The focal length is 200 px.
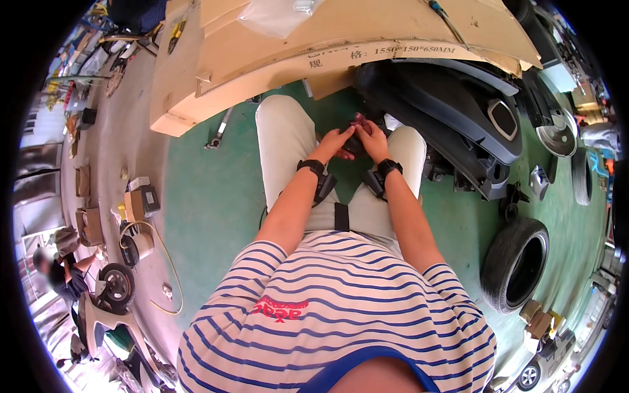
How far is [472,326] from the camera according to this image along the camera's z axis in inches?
6.24

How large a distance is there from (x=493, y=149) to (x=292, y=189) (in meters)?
0.792

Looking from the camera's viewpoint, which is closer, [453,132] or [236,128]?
[453,132]

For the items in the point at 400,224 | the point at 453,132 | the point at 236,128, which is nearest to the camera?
the point at 400,224

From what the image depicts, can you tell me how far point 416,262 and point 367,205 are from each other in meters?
0.196

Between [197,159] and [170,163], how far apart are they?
0.208 meters

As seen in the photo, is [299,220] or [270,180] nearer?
[299,220]

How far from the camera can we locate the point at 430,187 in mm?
831

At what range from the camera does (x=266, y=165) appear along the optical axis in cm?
46.8

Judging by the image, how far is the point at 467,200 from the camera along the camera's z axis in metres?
0.875

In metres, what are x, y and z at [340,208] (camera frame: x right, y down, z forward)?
(0.045, -0.005, 0.470)

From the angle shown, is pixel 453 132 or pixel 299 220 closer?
pixel 299 220

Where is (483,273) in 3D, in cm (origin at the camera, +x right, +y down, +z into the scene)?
(99.4, 38.3, 89.2)

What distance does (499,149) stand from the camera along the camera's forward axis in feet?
1.779

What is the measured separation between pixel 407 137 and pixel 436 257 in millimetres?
357

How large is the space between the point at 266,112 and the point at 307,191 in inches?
9.32

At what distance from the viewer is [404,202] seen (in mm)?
410

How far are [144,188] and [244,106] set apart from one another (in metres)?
0.748

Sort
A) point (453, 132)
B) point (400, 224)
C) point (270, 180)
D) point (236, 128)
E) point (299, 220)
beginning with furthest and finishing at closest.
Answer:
point (236, 128), point (453, 132), point (270, 180), point (400, 224), point (299, 220)

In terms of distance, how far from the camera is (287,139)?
0.444 metres

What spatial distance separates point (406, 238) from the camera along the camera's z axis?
0.372 m

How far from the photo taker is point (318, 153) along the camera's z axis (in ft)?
1.505

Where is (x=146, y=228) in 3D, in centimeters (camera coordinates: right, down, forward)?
(-121.4, 12.5, 100.6)
